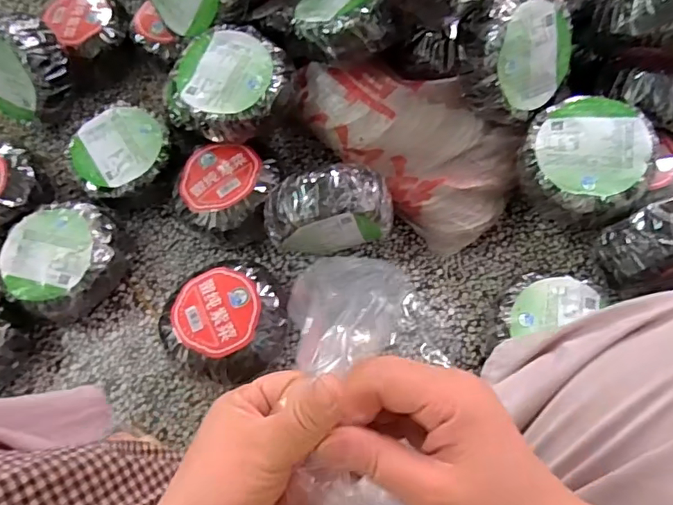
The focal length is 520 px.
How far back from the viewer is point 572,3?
2.718 feet

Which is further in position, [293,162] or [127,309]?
[293,162]

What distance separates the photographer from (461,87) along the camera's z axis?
0.807 m

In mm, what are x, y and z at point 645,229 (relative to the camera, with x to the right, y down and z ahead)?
(423, -31, 711)

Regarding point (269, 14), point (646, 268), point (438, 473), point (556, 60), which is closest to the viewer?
point (438, 473)

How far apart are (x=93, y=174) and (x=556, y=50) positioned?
75.2cm

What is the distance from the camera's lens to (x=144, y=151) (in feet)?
2.824

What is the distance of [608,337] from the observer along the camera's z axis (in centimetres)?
44.1

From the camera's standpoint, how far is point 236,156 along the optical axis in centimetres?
85.3

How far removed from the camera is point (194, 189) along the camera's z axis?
83.8 centimetres

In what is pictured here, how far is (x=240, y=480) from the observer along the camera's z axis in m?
0.245

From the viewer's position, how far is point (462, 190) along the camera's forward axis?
825 millimetres

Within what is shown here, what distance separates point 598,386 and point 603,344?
1.62 inches

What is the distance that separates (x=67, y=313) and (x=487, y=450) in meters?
0.731

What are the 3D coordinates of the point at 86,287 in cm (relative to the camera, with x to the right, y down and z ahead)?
(-38.0, 5.3, 79.1)

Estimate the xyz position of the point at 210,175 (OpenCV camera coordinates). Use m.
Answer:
(-0.205, -0.126, 0.845)

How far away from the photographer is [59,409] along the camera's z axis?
56.0 cm

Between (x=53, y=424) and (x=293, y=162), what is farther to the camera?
(x=293, y=162)

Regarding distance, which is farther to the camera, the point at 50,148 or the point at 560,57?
the point at 50,148

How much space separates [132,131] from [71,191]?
180 mm

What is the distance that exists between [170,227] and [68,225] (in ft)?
0.534

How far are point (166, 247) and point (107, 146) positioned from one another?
0.193 m

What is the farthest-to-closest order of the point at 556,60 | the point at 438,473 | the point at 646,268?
the point at 556,60, the point at 646,268, the point at 438,473
